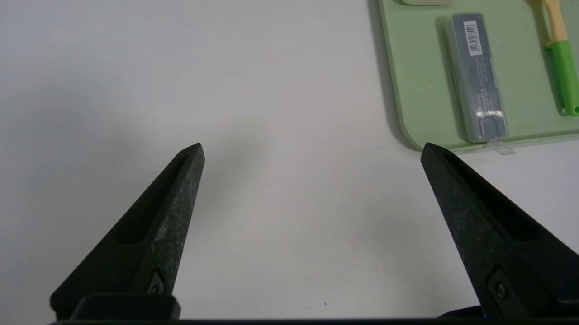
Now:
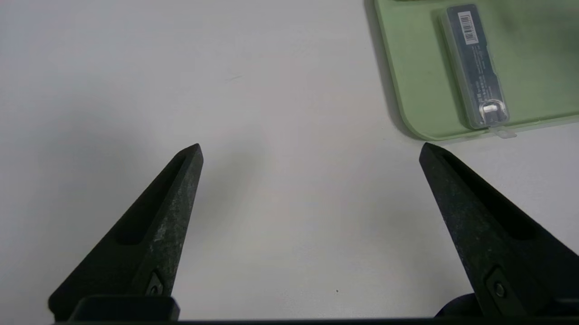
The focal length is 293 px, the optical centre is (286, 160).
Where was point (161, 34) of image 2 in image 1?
[153, 23]
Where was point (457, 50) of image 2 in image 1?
[460, 60]
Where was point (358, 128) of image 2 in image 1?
[354, 135]
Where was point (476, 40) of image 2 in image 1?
[480, 52]
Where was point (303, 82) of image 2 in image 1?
[301, 84]
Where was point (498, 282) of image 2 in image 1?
on the gripper
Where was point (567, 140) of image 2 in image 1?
[563, 159]
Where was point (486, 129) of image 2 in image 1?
[484, 143]
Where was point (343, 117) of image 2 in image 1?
[340, 122]
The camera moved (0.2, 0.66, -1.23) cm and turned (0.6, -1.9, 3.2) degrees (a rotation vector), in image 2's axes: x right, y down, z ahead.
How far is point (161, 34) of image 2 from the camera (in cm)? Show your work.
Same point in image 1: (153, 23)
Lens distortion: small
Without the rotation = (153, 23) rotated by (-0.6, 1.9, -3.2) degrees = (158, 36)
Parallax in x = 158 - 161 = -3 px, too small to triangulate
Estimated depth: about 28.3 cm
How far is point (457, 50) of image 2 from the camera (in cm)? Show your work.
Same point in image 1: (460, 60)
Lens distortion: small
Without the rotation = (460, 60) rotated by (-0.6, 1.9, -3.2) degrees = (467, 51)
Parallax in x = 467 - 457 = 10 px
Pixels from centre = 467 - 286 = 181 px
Depth = (focal length * move right - pixels from centre * move ahead) / parallax = (293 * 0.2 - 181 * (-1.23)) / 10 = (58.6 - (-222.63)) / 10 = 281.23 / 10 = 28.1 cm
